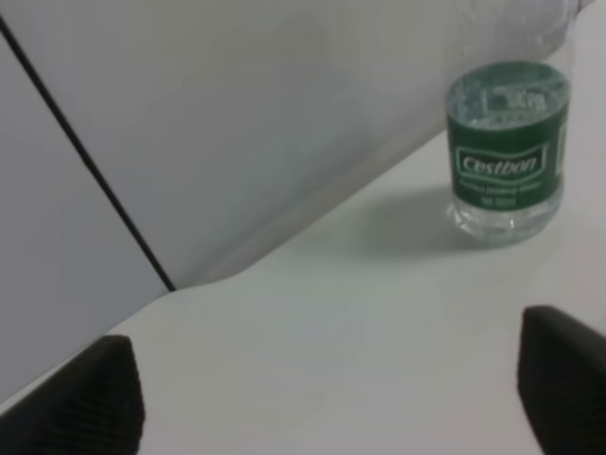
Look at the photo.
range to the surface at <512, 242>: 30.9 centimetres
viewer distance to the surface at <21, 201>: 29.7 centimetres
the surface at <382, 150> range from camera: 43.0 centimetres
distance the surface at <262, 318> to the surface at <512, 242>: 13.9 centimetres
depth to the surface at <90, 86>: 29.1 centimetres
